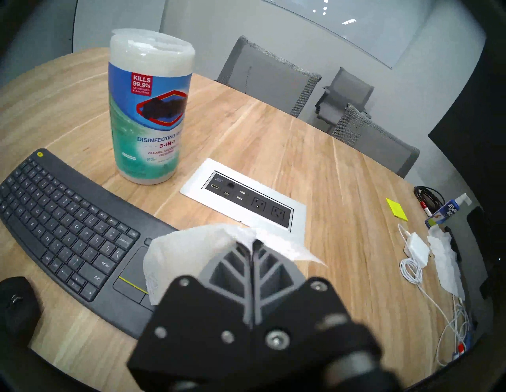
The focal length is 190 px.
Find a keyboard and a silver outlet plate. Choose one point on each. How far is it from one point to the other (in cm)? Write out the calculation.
Keyboard: pixel (88, 238), depth ≈ 21.1 cm
Silver outlet plate: pixel (194, 188), depth ≈ 34.9 cm
Difference in the image plane ≈ 11.8 cm
Depth difference = 34.9 - 21.1 = 13.8 cm
Total distance = √(difference in the image plane² + depth difference²) = √(11.8² + 13.8²) = 18.2 cm
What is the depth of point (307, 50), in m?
1.925
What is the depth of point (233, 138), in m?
0.512
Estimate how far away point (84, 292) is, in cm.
17.6
